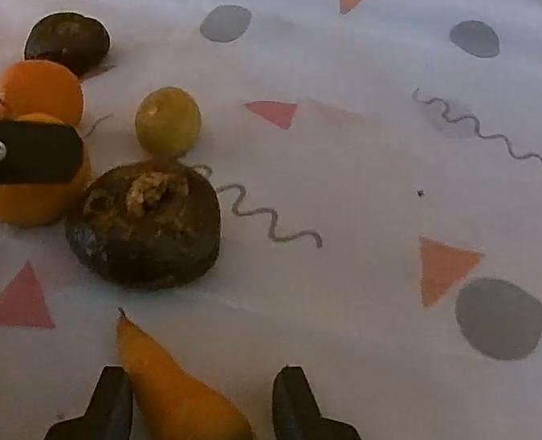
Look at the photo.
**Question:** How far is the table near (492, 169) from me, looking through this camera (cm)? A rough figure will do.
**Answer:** 19

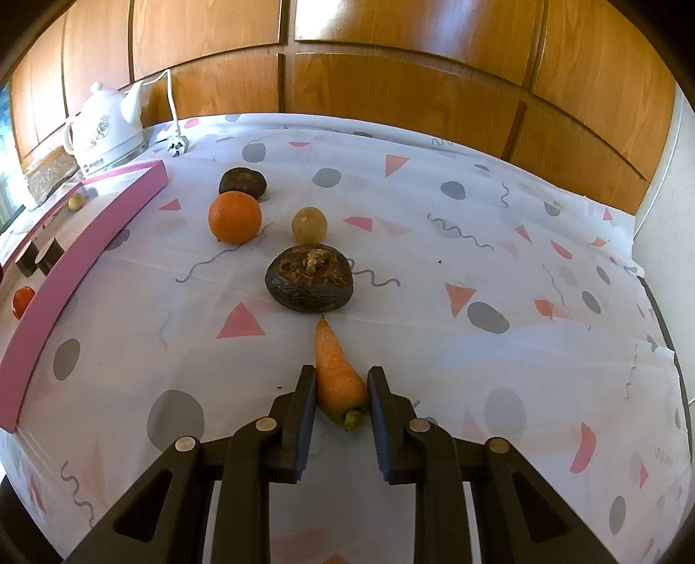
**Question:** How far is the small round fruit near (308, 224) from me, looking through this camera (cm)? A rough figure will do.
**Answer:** 17

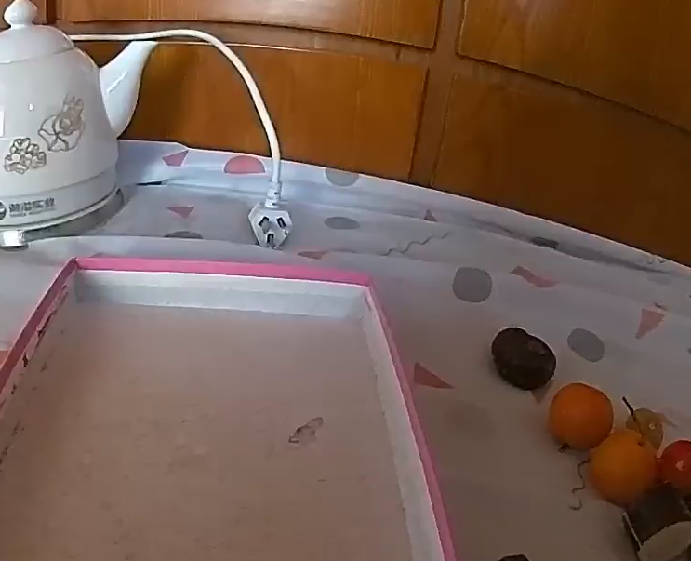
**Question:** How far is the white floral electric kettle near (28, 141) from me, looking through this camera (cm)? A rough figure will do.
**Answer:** 37

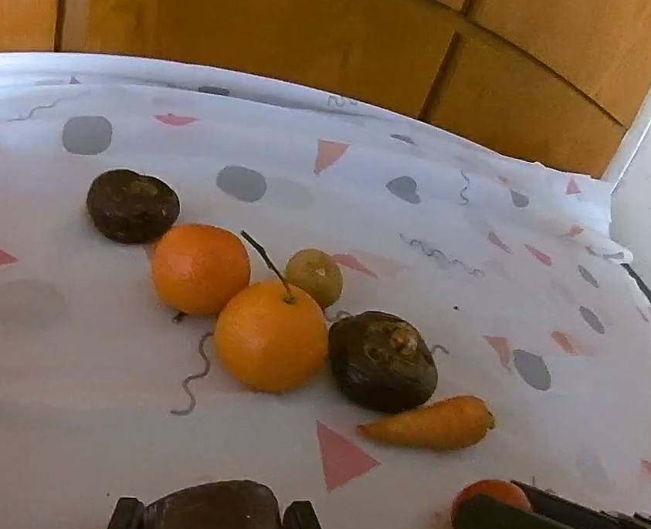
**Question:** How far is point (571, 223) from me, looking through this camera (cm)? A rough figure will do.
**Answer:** 48

